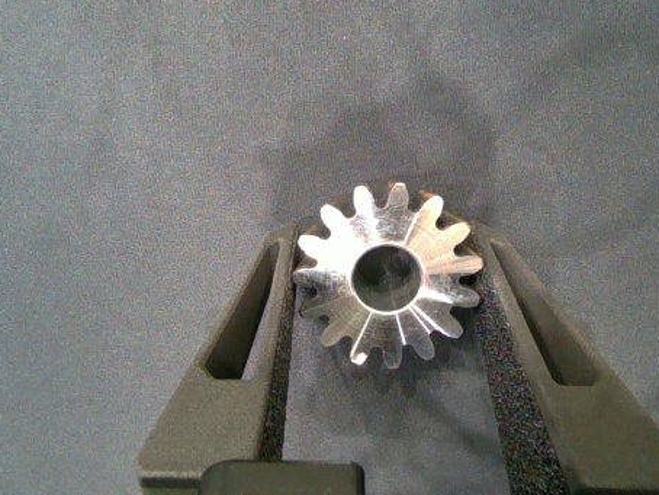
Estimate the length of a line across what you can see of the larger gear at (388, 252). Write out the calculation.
Real size ≈ 3.6 cm
Edges: (380, 349), (394, 183)
Size in pixels = √((394 − 380)² + (349 − 183)²) = 167 px
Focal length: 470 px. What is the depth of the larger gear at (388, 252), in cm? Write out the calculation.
Distance = focal length × real size / size in pixels = 470 × 3.6 / 167 = 10.1 cm
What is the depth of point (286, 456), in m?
0.144
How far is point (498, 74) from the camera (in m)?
0.118
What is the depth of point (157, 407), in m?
0.144
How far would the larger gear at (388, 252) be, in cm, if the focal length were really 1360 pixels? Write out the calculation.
Distance = focal length × real size / size in pixels = 1360 × 3.6 / 167 = 29.3 cm
